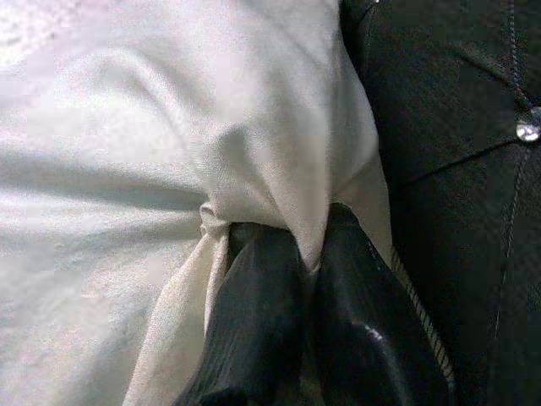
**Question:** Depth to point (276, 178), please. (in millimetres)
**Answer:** 73 millimetres.

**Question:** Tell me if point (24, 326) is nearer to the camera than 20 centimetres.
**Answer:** Yep.

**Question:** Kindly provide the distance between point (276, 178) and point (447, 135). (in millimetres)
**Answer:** 229 millimetres.

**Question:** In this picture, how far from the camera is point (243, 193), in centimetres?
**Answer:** 7.5 centimetres.

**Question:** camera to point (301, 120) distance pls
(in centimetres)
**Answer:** 8.2 centimetres.

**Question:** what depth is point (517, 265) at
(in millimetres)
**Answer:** 203 millimetres.

